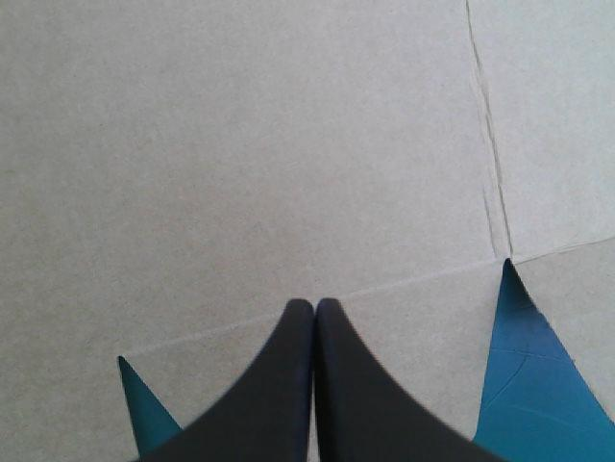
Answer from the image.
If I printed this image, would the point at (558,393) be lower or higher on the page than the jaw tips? lower
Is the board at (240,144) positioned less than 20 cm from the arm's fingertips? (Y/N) Y
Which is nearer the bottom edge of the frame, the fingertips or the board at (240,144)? the fingertips
